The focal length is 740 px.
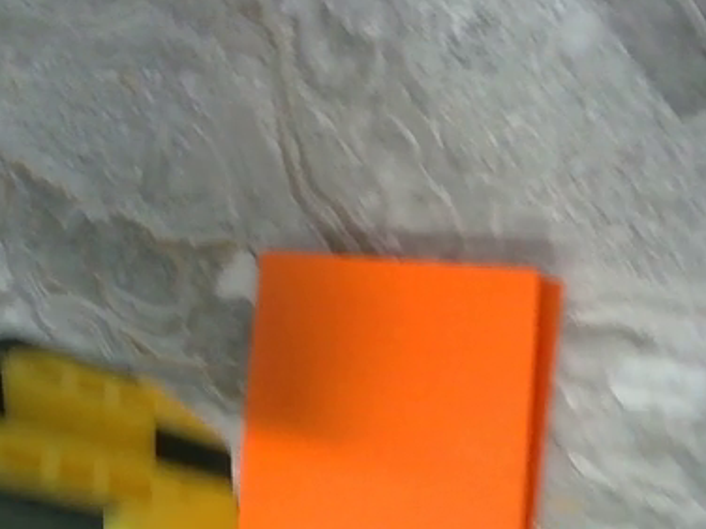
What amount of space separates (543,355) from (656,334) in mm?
28

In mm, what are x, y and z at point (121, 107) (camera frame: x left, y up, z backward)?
(87, 59, -282)

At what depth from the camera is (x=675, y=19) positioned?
0.589 ft

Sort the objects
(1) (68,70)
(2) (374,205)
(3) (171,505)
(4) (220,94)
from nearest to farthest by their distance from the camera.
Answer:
(3) (171,505) < (2) (374,205) < (4) (220,94) < (1) (68,70)

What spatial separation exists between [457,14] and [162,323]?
14.3 cm

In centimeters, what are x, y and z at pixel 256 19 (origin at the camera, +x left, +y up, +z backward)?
(3.2, 8.2, -25.1)

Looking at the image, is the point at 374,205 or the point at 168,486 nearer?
the point at 168,486

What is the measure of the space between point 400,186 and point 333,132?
31mm

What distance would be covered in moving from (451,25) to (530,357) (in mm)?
98

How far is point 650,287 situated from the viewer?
176 mm

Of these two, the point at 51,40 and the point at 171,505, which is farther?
the point at 51,40

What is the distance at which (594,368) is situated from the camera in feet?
0.60

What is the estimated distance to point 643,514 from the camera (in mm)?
172

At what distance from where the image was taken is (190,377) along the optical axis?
0.827 feet

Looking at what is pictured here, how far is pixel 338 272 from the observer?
211 mm

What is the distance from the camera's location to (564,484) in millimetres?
183

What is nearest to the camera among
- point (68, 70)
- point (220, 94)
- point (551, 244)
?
point (551, 244)

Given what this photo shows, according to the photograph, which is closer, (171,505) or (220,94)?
(171,505)

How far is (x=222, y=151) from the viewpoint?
25.3 cm

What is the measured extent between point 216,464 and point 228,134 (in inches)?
4.46

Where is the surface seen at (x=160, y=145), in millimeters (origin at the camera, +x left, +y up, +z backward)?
(69, 43, -269)

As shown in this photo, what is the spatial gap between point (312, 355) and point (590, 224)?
87 mm

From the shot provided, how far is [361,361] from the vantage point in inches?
8.11
